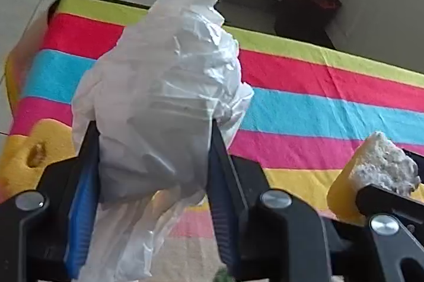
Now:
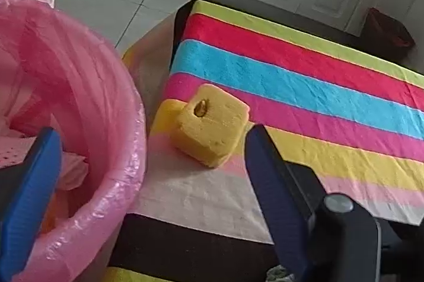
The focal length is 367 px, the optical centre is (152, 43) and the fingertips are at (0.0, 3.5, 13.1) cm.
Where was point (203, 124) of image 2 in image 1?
[36, 177]
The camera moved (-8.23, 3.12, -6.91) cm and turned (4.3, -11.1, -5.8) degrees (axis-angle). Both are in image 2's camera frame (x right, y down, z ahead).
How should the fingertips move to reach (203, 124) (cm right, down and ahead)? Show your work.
In image 1: (36, 177)
Lens distortion: too large to triangulate
Depth ≈ 29.0 cm
Right of the camera ≈ 4.1 cm
Down from the camera ≈ 6.6 cm
Offset = (right, down, depth) − fingertips = (4.1, 6.6, 29.0) − (0.0, 3.5, 13.1) = (4.1, 3.1, 15.9) cm
If I closed now, would that point be between the fingertips? no
